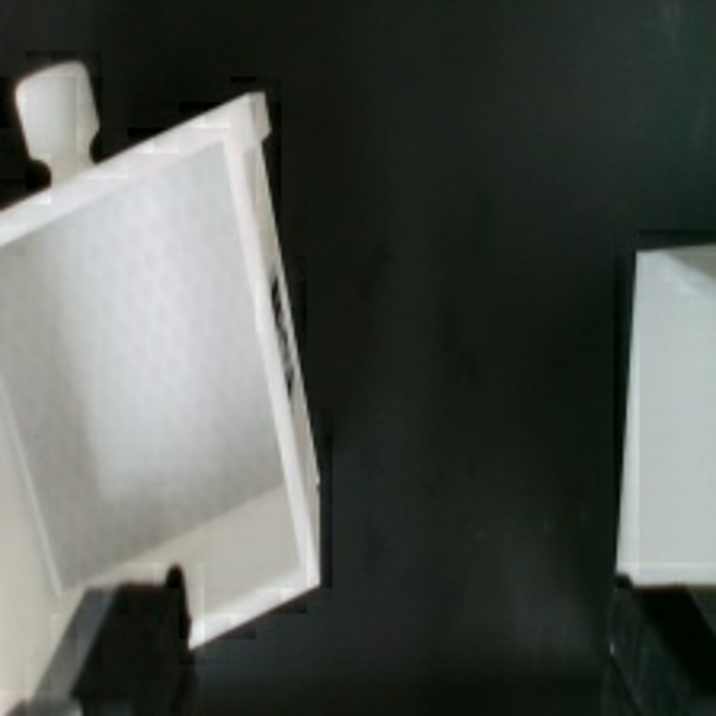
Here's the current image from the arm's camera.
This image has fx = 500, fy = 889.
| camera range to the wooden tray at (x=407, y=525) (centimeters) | can't see any wooden tray |
| can see the tray | true |
